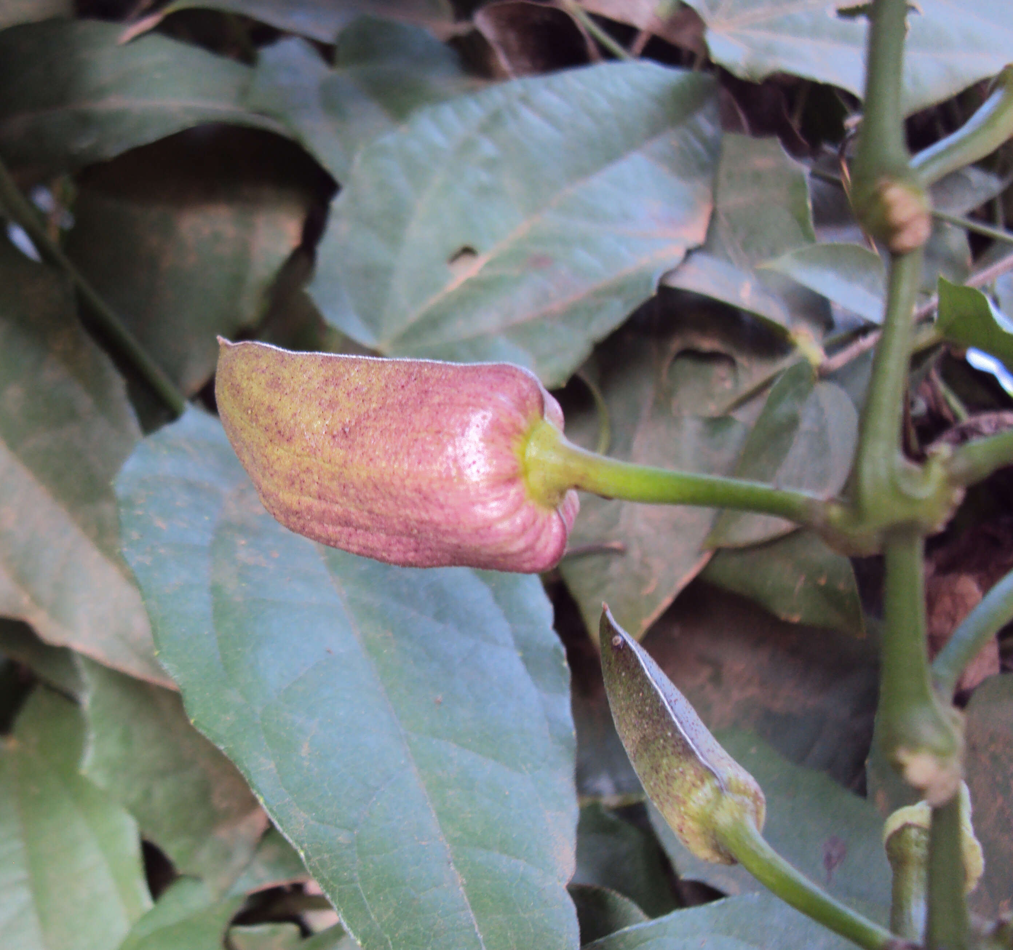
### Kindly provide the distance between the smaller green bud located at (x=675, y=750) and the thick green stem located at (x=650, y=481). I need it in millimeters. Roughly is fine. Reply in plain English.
approx 24 millimeters

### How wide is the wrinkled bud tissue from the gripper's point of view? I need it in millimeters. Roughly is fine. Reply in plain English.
About 16 millimeters across.

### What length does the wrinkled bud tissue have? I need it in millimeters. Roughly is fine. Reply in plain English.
30 millimeters.

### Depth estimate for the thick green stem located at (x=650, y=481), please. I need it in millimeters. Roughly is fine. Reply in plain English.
It's roughly 87 millimeters from the lens.

